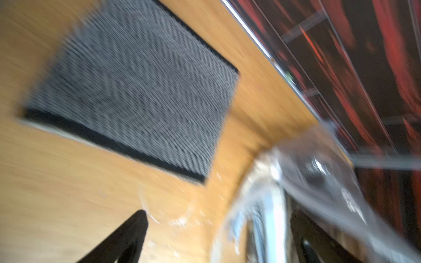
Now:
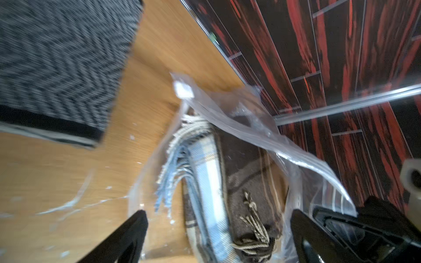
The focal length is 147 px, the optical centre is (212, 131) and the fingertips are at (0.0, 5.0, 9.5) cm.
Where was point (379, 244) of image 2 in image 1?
out of view
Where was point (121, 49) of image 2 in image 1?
[223, 115]
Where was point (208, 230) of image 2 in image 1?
out of view
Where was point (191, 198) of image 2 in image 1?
[255, 237]
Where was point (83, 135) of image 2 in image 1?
[197, 178]
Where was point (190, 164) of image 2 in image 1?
[260, 209]
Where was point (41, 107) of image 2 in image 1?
[182, 163]
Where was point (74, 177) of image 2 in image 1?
[187, 203]
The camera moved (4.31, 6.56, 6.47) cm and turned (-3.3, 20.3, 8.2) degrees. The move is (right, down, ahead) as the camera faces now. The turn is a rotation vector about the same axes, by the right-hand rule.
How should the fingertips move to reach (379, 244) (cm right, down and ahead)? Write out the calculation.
In image 1: out of view, so can't triangulate
Depth by eye: about 15.9 cm
Right of the camera: about 18.1 cm
Down from the camera: about 11.5 cm
From the fingertips = (right, down, depth) - fingertips = (18.1, 11.5, 15.9) - (0.0, 5.0, 9.5) = (18.1, 6.5, 6.4) cm
Between the fingers? no
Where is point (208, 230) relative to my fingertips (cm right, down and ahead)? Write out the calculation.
In image 1: out of view, so can't triangulate
Depth by eye: about 23.6 cm
Right of the camera: about -0.6 cm
Down from the camera: about 14.8 cm
From the fingertips = (right, down, depth) - fingertips = (-0.6, 14.8, 23.6) - (0.0, 5.0, 9.5) = (-0.6, 9.8, 14.1) cm
Between the fingers? no
